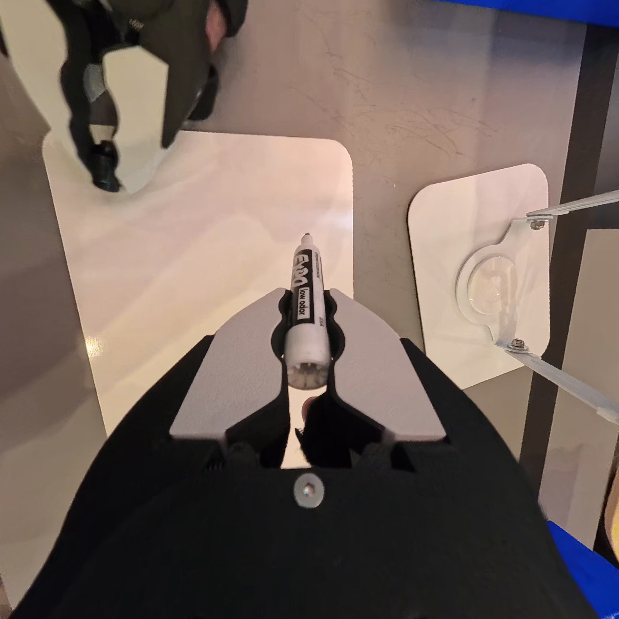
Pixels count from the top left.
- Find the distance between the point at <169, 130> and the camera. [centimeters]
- 14.1 cm
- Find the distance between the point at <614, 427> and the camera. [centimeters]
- 38.7 cm
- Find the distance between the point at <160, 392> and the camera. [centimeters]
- 7.2 cm
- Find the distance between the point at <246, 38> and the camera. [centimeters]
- 19.7 cm
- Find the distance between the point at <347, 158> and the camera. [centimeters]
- 23.0 cm
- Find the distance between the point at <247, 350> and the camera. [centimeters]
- 8.8 cm
